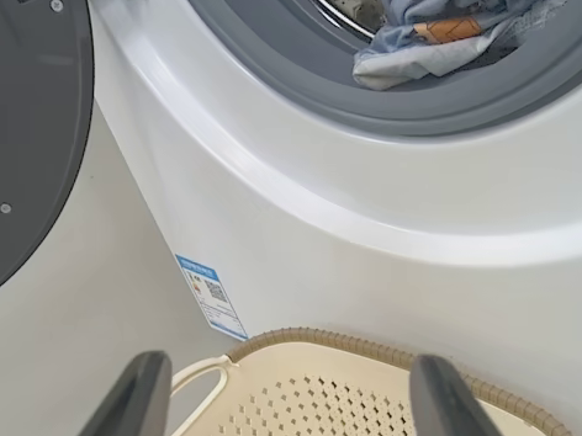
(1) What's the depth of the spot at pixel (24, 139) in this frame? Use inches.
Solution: 16.2 in
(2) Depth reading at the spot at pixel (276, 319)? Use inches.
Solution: 20.9 in
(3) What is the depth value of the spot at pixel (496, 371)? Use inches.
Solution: 14.7 in
